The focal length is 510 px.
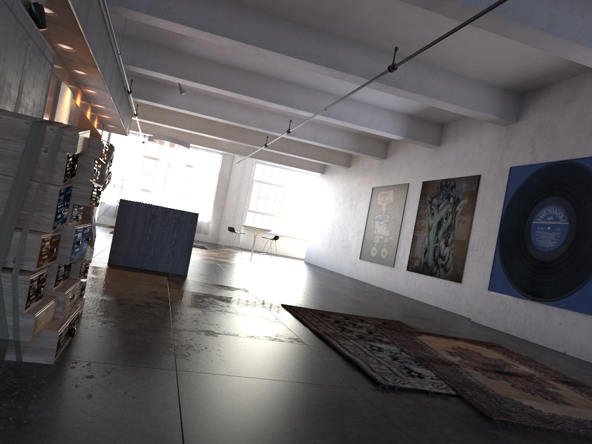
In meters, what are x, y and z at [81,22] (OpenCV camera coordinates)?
(-2.59, -2.31, 5.60)

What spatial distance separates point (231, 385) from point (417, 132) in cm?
945

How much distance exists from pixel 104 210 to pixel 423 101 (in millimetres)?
15234

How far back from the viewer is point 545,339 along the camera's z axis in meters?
7.21

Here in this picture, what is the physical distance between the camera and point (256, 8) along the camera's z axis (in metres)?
7.27

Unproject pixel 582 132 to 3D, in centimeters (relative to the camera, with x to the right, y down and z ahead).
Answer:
(375, -143, 726)

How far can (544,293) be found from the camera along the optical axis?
24.2 ft

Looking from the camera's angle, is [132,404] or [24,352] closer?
[132,404]

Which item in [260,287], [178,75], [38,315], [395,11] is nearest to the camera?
[38,315]

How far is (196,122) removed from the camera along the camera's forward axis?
15.6m

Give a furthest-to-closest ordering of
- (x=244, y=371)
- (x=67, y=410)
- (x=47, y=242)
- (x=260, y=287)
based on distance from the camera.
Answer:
(x=260, y=287)
(x=244, y=371)
(x=47, y=242)
(x=67, y=410)

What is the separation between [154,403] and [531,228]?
6.89m

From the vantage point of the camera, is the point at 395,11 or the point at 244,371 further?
the point at 395,11

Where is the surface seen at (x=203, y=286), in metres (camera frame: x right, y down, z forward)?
(-1.53, 0.71, 6.85)

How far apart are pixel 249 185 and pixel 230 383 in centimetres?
1925

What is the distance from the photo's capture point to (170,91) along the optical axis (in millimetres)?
12572

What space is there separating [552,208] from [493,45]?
2.50 m

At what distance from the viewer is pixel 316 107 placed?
420 inches

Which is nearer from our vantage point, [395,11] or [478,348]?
[478,348]

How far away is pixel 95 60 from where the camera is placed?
683 centimetres

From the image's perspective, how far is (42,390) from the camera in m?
2.27

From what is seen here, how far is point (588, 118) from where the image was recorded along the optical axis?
7193 mm

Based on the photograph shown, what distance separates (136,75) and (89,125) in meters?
1.89
